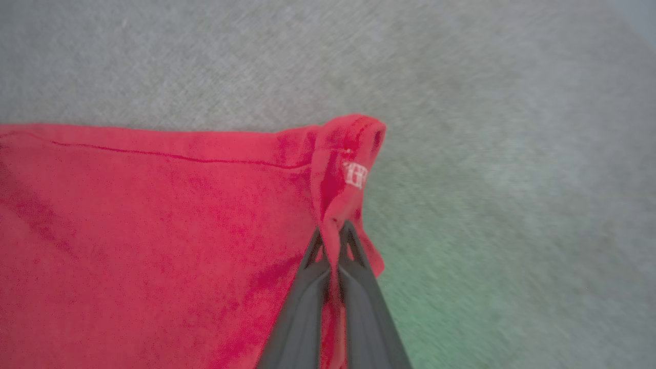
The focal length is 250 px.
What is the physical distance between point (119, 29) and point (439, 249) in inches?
7.15

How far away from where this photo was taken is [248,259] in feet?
0.35

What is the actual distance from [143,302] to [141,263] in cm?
1.6

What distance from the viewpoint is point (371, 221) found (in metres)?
0.11

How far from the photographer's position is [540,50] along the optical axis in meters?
0.12

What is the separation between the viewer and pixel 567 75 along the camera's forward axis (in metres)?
0.12

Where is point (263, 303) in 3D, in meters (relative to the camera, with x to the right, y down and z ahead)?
(-0.026, 0.049, 0.104)

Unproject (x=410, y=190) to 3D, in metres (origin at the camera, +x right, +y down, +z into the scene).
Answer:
(0.037, 0.003, 0.112)

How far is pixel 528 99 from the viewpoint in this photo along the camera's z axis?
117mm

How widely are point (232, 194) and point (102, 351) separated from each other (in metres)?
0.09

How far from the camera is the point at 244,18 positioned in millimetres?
117

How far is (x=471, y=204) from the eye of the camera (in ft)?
0.37

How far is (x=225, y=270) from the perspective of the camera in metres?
0.11

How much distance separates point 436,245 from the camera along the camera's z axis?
111 millimetres

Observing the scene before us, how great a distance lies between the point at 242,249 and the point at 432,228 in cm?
8.2

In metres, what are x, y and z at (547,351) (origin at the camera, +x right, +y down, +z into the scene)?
(0.100, 0.076, 0.110)

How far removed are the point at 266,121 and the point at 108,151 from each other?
0.238 feet
